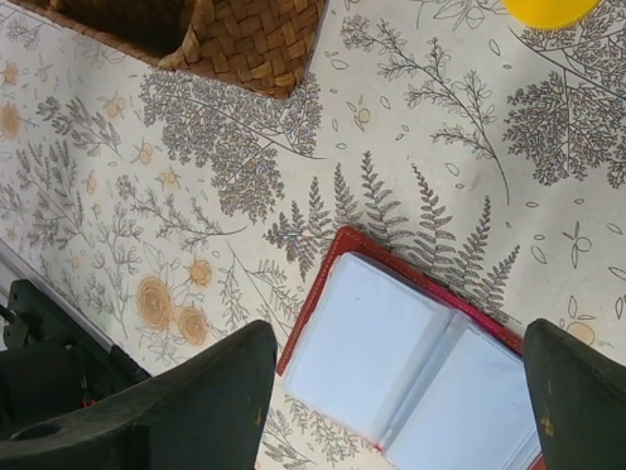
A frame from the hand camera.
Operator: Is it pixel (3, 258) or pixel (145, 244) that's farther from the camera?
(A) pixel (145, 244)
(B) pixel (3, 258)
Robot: B
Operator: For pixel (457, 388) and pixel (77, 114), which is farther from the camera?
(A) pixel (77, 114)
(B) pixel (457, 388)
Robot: A
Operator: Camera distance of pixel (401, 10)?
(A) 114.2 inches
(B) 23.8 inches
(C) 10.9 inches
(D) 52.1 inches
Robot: C
